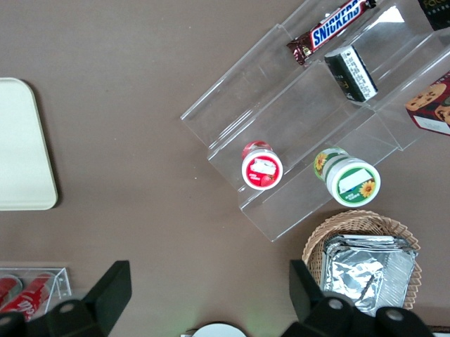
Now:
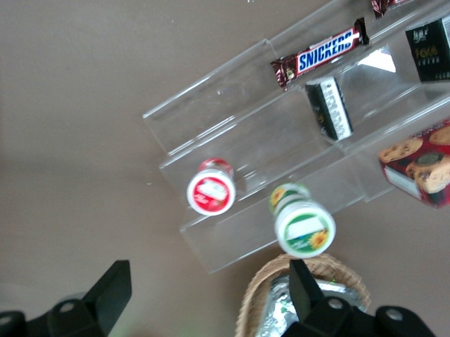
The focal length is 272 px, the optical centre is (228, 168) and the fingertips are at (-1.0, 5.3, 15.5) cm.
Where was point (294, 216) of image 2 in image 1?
[343, 172]
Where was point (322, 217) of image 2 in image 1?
[367, 169]
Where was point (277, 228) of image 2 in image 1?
[329, 186]
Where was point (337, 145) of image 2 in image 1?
[365, 105]
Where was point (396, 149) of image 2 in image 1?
[422, 96]
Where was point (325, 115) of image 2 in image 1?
[350, 81]
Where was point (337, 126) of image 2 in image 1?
[363, 87]
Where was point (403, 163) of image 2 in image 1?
[432, 107]
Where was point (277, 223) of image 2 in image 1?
[328, 182]
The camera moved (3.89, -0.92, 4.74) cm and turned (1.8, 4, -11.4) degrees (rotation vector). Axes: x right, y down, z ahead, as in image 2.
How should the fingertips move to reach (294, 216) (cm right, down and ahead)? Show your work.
Match in image 1: (343, 172)
Lens distortion: small
Corrected for the turn = (343, 172) rotated by (-1.8, -4, 11.4) degrees = (318, 201)
Disparity in x = 318 - 294 = 24 px
Pixels from centre = 318 - 228 = 90 px
Depth = (focal length * move right - pixels from centre * move ahead) / disparity = (272 * 3.89 - 90 * 4.74) / 24 = (1058.08 - 426.6) / 24 = 631.48 / 24 = 26.3 cm
Right of the camera = (x - centre x) * depth / focal length = (294 - 228) * 26.3 / 272 = 6.4 cm
Down from the camera = (y - centre y) * depth / focal length = (216 - 168) * 26.3 / 272 = 4.6 cm
From the fingertips = (right, down, depth) - fingertips = (6.4, 4.6, 26.3) - (-1.0, 5.3, 15.5) = (7.4, -0.7, 10.8) cm
Between the fingers? no
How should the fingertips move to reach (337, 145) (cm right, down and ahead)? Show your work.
Match in image 1: (365, 105)
Lens distortion: small, but the parallax is too slight for a reliable depth
Estimated depth: about 33.9 cm
Right of the camera = (x - centre x) * depth / focal length = (337 - 228) * 33.9 / 272 = 13.6 cm
Down from the camera = (y - centre y) * depth / focal length = (145 - 168) * 33.9 / 272 = -2.9 cm
From the fingertips = (right, down, depth) - fingertips = (13.6, -2.9, 33.9) - (-1.0, 5.3, 15.5) = (14.6, -8.2, 18.4) cm
Between the fingers? no
